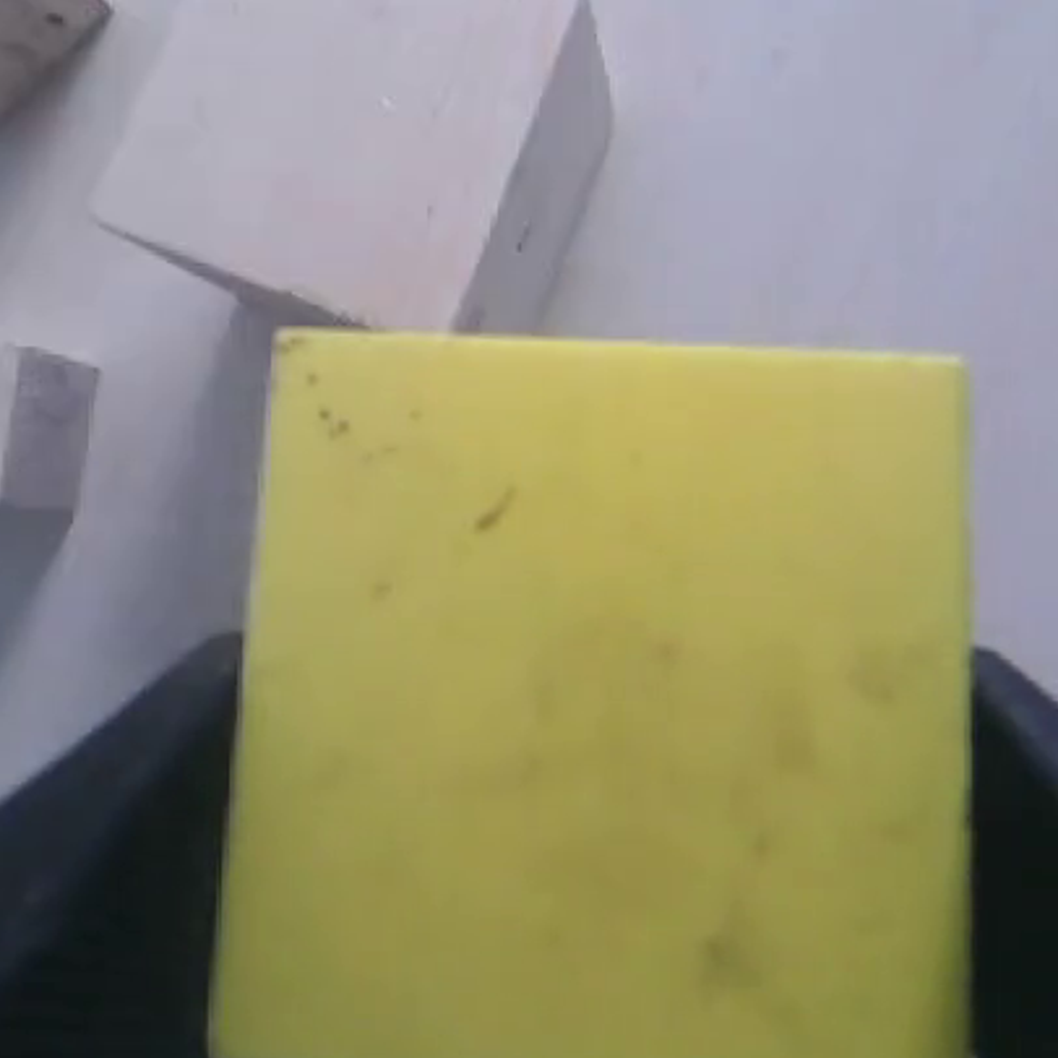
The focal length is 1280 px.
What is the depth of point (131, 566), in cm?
33.6
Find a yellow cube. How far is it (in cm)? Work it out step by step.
Position in the image: (600, 757)
Opposite edges: (243, 699), (967, 728)
Span in pixels = sqrt((967 - 243)^2 + (728 - 699)^2) = 725 px
Real span: about 5.8 cm
Distance from the camera = focal length * real span / span in pixels = 1280 * 5.8 / 725 = 10.2 cm
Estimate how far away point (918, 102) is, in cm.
33.1
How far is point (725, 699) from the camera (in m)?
0.104
